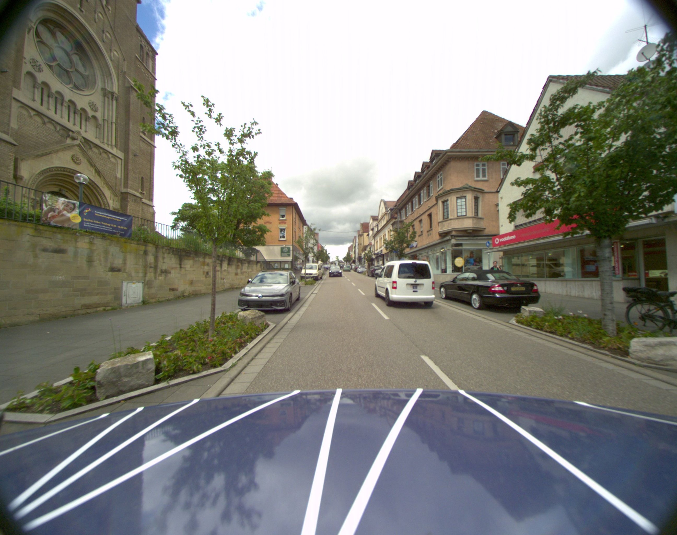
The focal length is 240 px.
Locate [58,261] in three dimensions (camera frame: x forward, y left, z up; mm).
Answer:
(6743, 7991, 233)

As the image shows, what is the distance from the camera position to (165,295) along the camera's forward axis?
10.3 metres

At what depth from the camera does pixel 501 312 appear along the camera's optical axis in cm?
851

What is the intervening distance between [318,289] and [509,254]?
12604mm

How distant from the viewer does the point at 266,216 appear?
2964 centimetres

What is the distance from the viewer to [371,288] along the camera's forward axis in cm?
1787

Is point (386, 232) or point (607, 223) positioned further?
point (386, 232)

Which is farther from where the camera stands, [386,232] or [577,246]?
[386,232]

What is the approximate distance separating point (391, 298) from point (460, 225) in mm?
13430

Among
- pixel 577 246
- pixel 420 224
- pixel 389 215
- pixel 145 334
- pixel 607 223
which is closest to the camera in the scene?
pixel 607 223

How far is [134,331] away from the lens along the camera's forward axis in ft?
20.2

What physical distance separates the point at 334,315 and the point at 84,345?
20.6 ft

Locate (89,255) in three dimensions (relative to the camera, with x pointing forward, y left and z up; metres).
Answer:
(7.49, 7.89, 0.46)

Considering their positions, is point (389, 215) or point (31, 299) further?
point (389, 215)

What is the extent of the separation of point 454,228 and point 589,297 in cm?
982

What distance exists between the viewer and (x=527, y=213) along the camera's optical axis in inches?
226

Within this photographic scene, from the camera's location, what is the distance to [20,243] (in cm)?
602

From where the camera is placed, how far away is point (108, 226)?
8.21 metres

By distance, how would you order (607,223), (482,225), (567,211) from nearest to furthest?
(607,223)
(567,211)
(482,225)

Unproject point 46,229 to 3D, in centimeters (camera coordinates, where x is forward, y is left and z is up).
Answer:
(663, 818, 114)

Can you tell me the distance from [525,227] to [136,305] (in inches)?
746

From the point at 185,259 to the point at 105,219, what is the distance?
11.8 feet

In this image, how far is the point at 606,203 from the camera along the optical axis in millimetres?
4674
